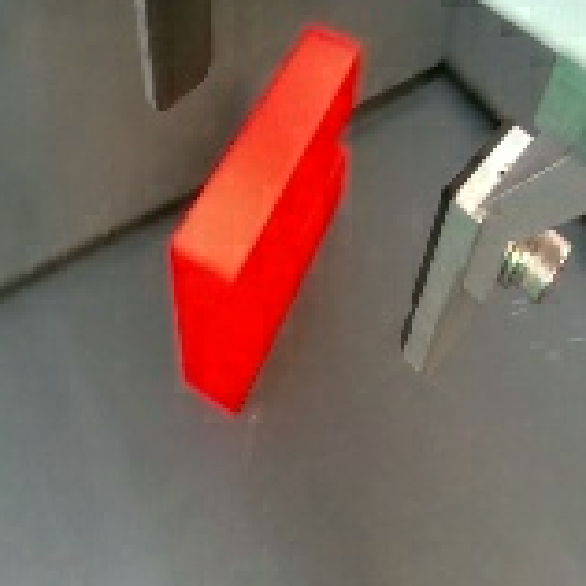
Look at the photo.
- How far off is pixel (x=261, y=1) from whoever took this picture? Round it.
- Approx. 0.27 m
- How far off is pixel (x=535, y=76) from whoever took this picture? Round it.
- Approx. 0.30 m
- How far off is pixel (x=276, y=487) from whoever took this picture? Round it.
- Approx. 0.21 m
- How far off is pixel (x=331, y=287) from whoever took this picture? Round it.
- Approx. 0.26 m
